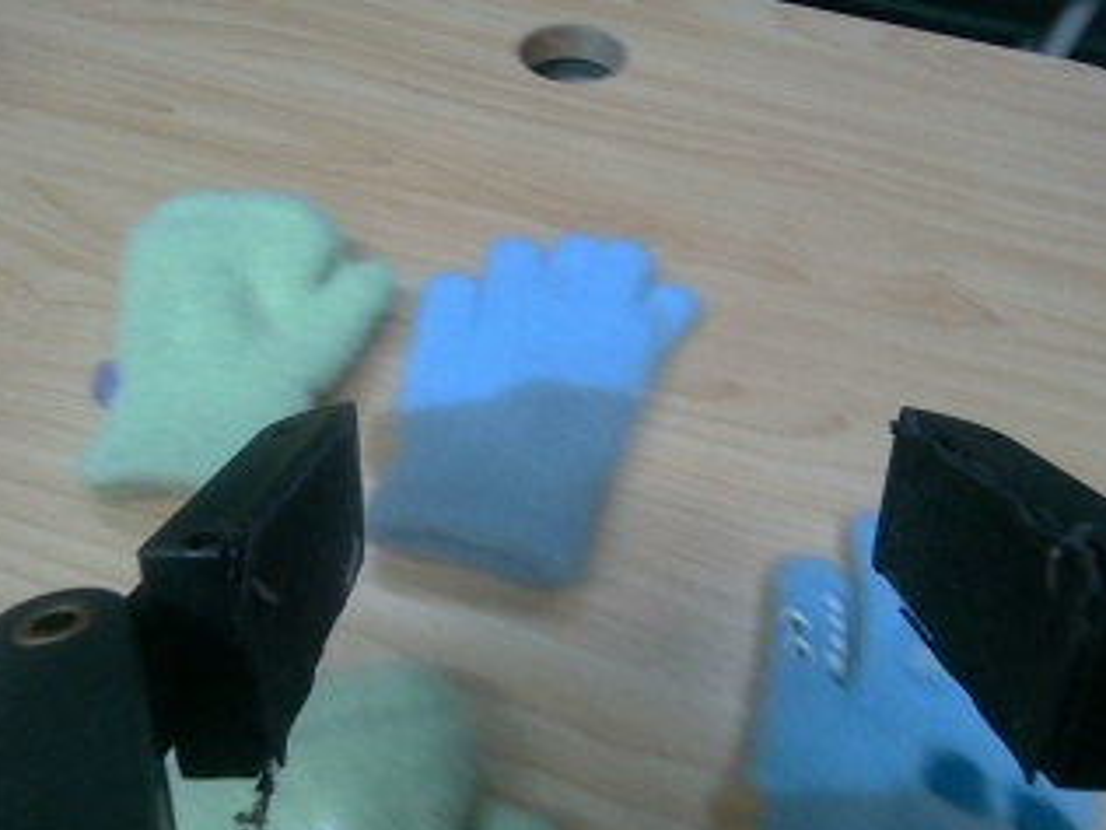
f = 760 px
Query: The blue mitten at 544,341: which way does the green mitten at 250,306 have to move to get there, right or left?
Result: right
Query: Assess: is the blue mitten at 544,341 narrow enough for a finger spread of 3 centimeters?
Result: nope
